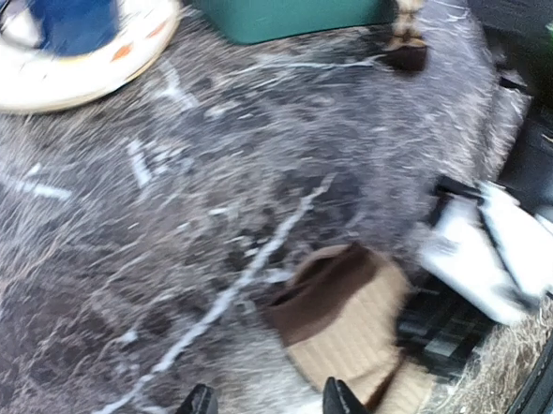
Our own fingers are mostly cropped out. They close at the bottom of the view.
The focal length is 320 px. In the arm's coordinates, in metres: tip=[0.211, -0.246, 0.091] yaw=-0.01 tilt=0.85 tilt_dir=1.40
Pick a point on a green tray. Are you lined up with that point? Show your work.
Green tray: at (246, 21)
Spot straight below the gripper: (244, 381)
Offset right in the picture ≈ -0.008 m
Offset up in the picture ≈ 0.269 m
Picture right, in the arm's axes = (cos(yaw), sin(yaw)) = (cos(-0.01), sin(-0.01)) = (1.000, -0.010)
Picture up, in the arm's axes = (-sin(yaw), cos(yaw)) = (0.010, 1.000)
Move = offset right × picture right + offset up × picture up = -0.008 × (1.000, -0.010) + 0.269 × (0.010, 1.000) = (-0.005, 0.269) m
New position = tip + move = (0.211, -0.246) + (-0.005, 0.269) = (0.206, 0.023) m
Length of the move = √((-0.005)² + 0.269²) = 0.269 m
Lined up (within 0.02 m)? 0.269 ≥ 0.02, so no
